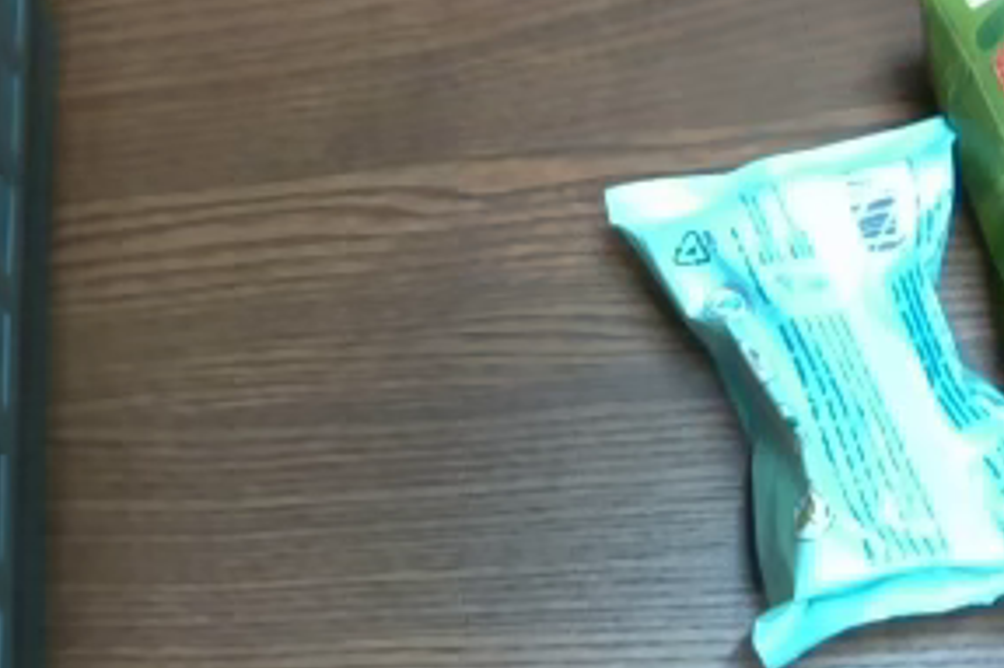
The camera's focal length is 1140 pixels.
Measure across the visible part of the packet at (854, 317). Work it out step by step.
Physical size ≈ 11.4 cm
Endpoints: (798, 151), (952, 605)
Size in the image = sqrt((952 - 798)^2 + (605 - 151)^2) = 479 px
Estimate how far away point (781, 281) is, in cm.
26.5
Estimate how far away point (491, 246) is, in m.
0.316
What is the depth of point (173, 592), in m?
0.291
